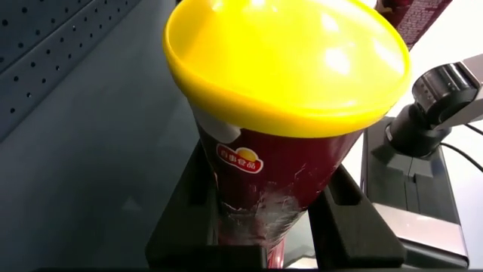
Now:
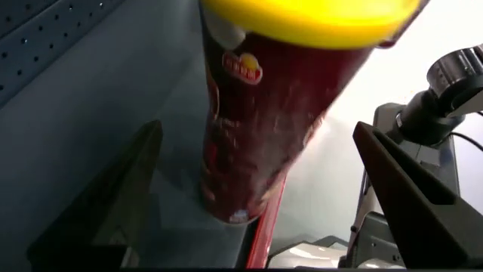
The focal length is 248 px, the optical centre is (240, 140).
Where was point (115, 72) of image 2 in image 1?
[100, 116]
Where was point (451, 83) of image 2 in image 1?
[437, 99]
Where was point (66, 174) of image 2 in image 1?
[52, 240]
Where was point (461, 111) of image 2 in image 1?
[448, 124]
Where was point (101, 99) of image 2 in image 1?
[86, 148]
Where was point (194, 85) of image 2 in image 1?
[184, 123]
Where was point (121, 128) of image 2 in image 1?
[110, 179]
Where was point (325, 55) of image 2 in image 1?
moved
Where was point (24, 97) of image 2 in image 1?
[0, 154]
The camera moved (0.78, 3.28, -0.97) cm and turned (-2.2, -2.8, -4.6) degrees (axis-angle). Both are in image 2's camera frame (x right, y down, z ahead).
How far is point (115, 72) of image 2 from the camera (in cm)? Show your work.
Match in image 1: (100, 116)
Lens distortion: small
Without the rotation = (100, 116) rotated by (2.2, 2.8, 4.6) degrees = (118, 97)
Shift in y = 97 - 72 = 25 px
Pixels from centre = 97 - 140 = -43 px
Depth = (focal length × move down - pixels from centre × move ahead) / shift = (248 × 3.28 - (-43) × (-0.97)) / 25 = (813.44 - 41.71) / 25 = 771.73 / 25 = 30.9 cm
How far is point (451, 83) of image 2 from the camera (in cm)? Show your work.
Match in image 1: (437, 99)
Lens distortion: small
Without the rotation = (437, 99) rotated by (2.2, 2.8, 4.6) degrees = (462, 104)
Shift in y = 104 - 83 = 21 px
Pixels from centre = 104 - 140 = -36 px
Depth = (focal length × move down - pixels from centre × move ahead) / shift = (248 × 3.28 - (-36) × (-0.97)) / 21 = (813.44 - 34.92) / 21 = 778.52 / 21 = 37.1 cm
